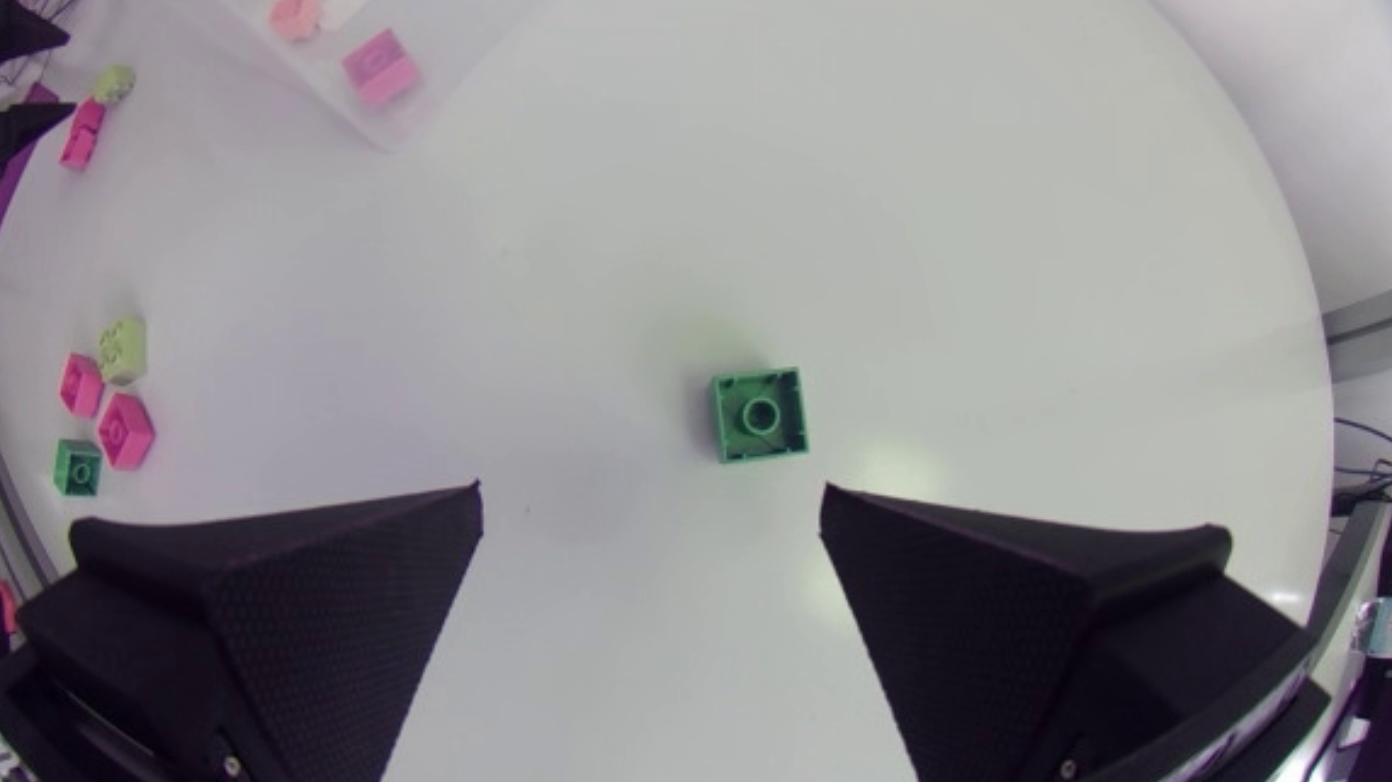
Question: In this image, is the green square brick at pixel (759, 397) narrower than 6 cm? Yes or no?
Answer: yes

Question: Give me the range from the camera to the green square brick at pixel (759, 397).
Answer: 20.6 cm

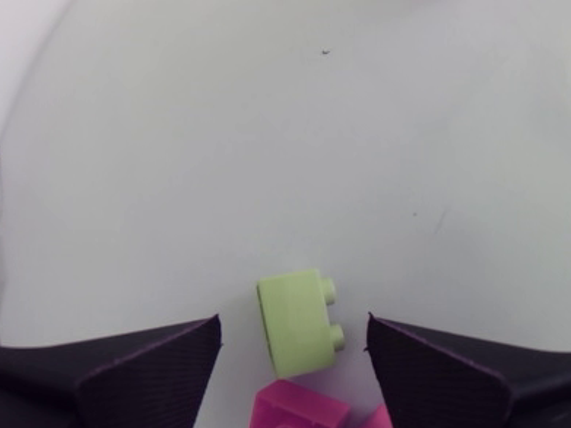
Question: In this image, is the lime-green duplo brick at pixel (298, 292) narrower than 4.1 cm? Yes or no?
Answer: yes

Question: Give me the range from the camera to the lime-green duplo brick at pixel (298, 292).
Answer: 9.7 cm

